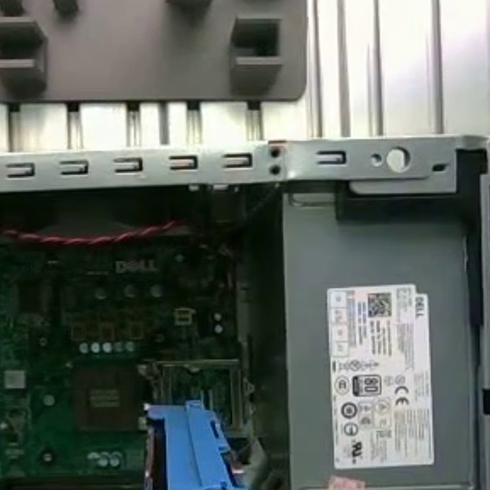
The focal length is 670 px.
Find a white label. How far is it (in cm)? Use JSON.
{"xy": [380, 322], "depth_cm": 28.5}
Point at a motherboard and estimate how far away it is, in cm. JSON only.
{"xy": [17, 356], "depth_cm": 43.3}
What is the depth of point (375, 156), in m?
0.27
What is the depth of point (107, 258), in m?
0.43
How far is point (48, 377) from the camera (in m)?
0.43
